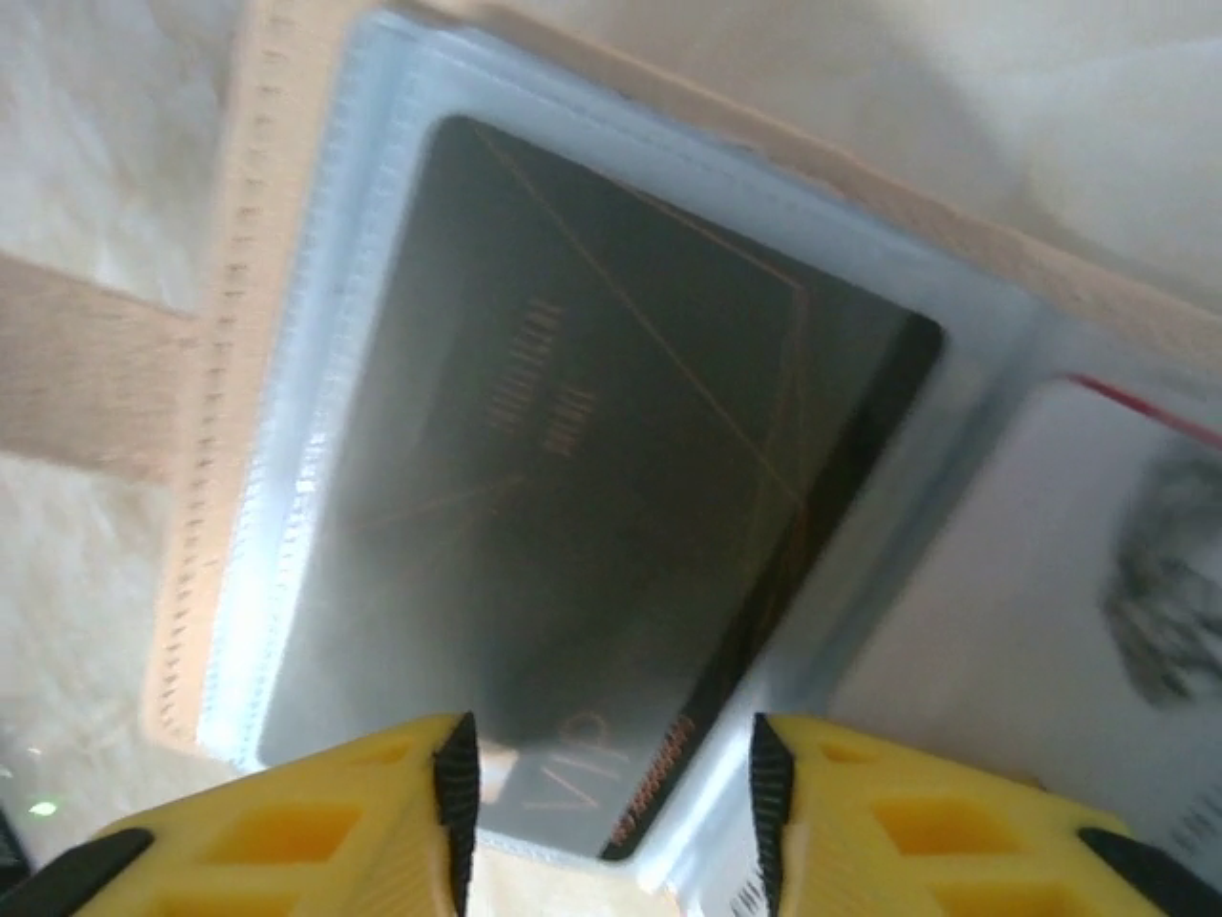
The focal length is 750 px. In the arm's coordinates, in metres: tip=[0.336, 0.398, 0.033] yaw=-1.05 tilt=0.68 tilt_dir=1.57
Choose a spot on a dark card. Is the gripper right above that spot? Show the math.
Dark card: pixel (594, 438)
Where the gripper would land: (655, 722)
Gap right in the image ≈ -0.005 m
Gap up in the image ≈ 0.038 m
Image right, in the arm's axes = (cos(yaw), sin(yaw)) = (cos(-1.05), sin(-1.05)) = (0.498, -0.867)
Image up, in the arm's axes = (-sin(yaw), cos(yaw)) = (0.867, 0.498)
Move = gap right × image right + gap up × image up = -0.005 × (0.498, -0.867) + 0.038 × (0.867, 0.498) = (0.030, 0.023) m
Target = tip + move = (0.336, 0.398) + (0.030, 0.023) = (0.366, 0.421) m
Length of the move = √(0.030² + 0.023²) = 0.038 m
Lined up (within 0.02 m)? 0.038 ≥ 0.02, so no
